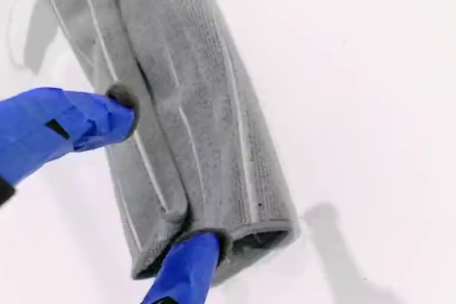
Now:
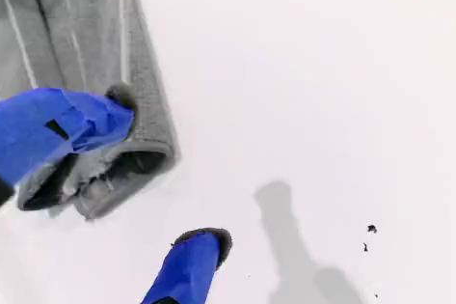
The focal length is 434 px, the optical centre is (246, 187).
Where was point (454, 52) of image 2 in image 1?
out of view
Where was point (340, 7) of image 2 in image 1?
out of view
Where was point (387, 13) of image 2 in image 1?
out of view
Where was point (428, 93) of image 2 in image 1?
out of view
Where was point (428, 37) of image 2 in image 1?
out of view
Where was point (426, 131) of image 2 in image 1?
out of view
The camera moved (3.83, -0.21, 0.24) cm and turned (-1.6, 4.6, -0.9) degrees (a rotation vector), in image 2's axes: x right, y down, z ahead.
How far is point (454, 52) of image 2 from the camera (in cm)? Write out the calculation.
In image 1: out of view, so can't triangulate
Depth by eye ~ 17.2 cm
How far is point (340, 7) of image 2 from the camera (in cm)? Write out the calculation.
In image 1: out of view, so can't triangulate
Depth by eye ~ 19.3 cm
